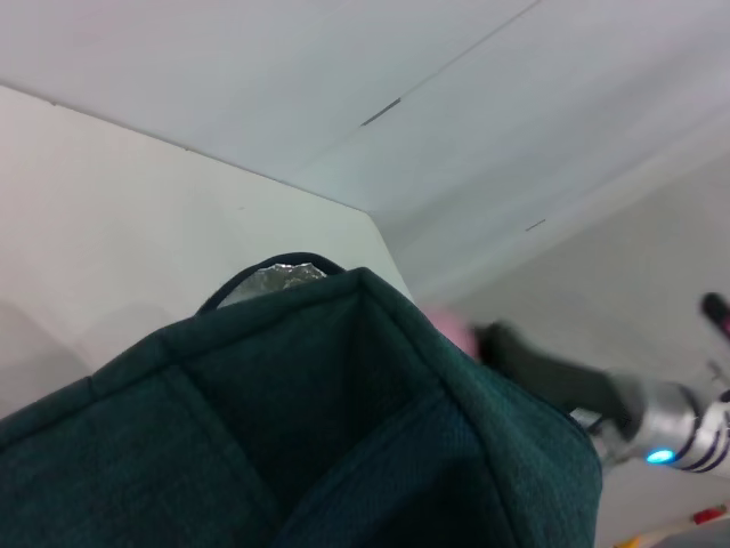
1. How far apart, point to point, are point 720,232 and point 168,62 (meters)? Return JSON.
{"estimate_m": 1.274}
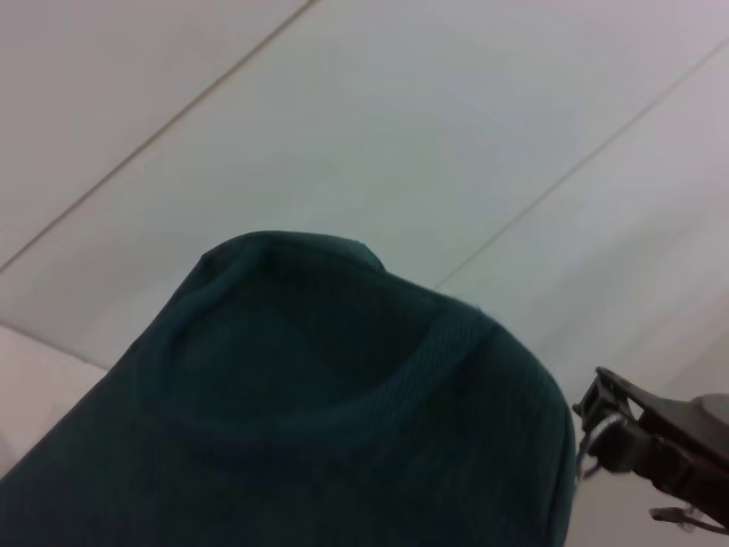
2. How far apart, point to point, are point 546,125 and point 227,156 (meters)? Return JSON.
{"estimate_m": 0.303}
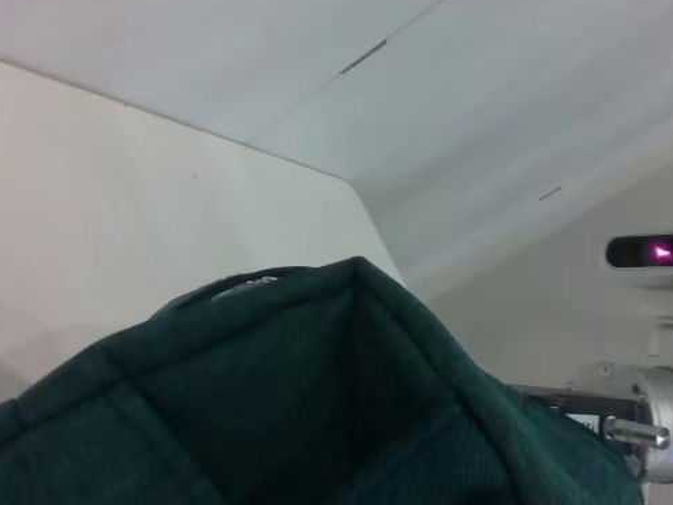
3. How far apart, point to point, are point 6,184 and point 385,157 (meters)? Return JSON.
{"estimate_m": 0.474}
